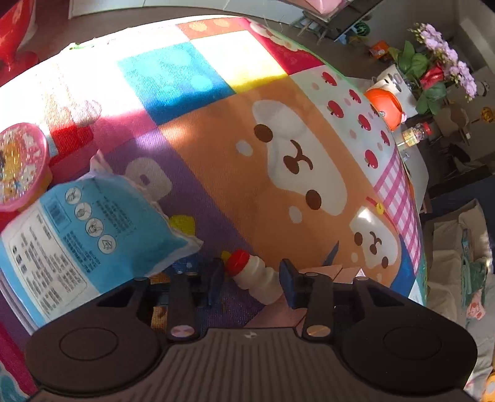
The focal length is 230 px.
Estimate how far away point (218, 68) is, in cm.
22.3
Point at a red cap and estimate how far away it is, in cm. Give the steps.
Location: (236, 263)
Opposite edges: (228, 274), (245, 251)
Size in pixels = √((245 − 228)² + (274 − 251)²) = 29 px
True size ≈ 2.0 cm
Distance = focal length × true size ÷ size in pixels = 230 × 2.0 ÷ 29 = 15.9 cm
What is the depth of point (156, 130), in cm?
17.1
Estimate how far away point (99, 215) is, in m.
0.098
